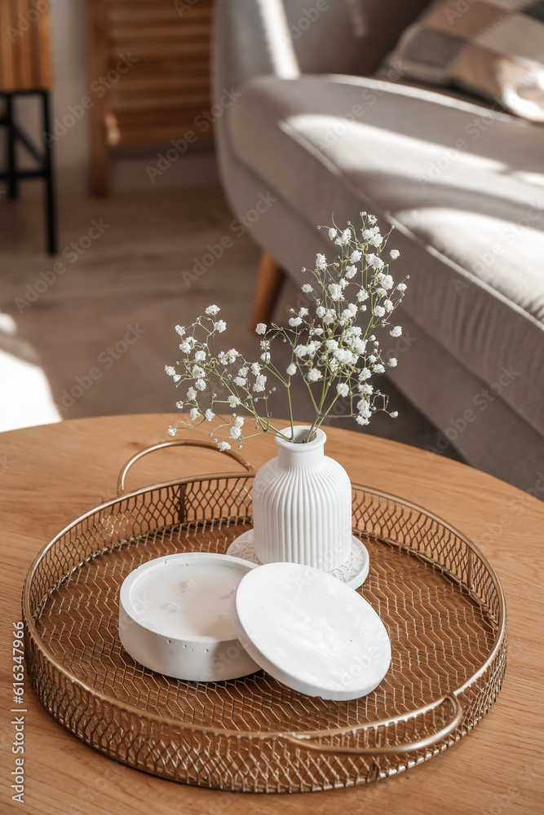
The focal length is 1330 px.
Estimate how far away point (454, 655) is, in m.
0.988
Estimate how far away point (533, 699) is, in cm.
95.2
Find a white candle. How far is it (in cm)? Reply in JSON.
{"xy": [187, 600], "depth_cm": 97.8}
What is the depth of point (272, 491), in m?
0.999
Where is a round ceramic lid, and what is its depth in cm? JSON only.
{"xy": [311, 632], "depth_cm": 93.6}
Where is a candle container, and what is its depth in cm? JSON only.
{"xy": [184, 617], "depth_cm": 95.8}
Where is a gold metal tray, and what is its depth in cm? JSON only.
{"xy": [261, 708], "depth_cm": 92.4}
